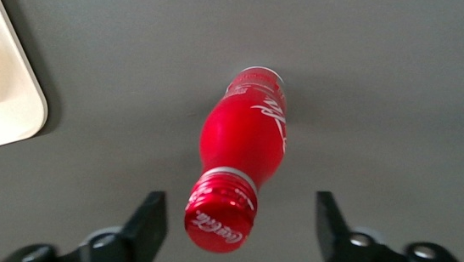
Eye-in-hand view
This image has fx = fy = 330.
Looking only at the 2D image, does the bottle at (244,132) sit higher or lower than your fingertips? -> higher
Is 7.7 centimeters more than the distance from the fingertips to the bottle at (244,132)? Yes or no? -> yes
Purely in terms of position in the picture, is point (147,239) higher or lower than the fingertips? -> lower
